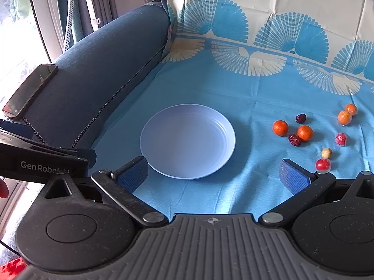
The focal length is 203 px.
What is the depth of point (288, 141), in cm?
41.5
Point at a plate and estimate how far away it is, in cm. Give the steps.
Pixel: (162, 125)
Edges: (139, 141), (235, 141)
Apparent size = 235 − 139 = 96 px
Physical size ≈ 19.0 cm
Distance = focal length × physical size / apparent size = 203 × 19.0 / 96 = 40.2 cm
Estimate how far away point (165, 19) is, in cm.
63.8
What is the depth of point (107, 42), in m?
0.446
